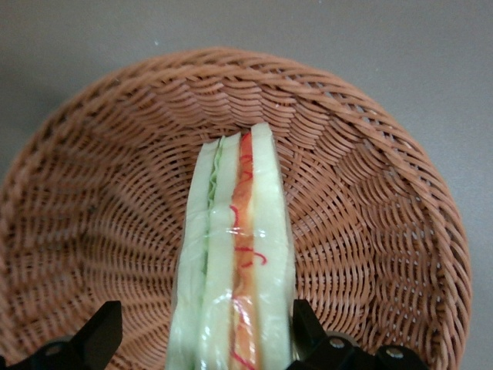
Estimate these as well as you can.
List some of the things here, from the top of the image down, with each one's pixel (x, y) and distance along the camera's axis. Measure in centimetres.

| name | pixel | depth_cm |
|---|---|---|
| brown wicker basket | [92, 207] | 21.1 |
| wrapped sandwich | [234, 283] | 13.5 |

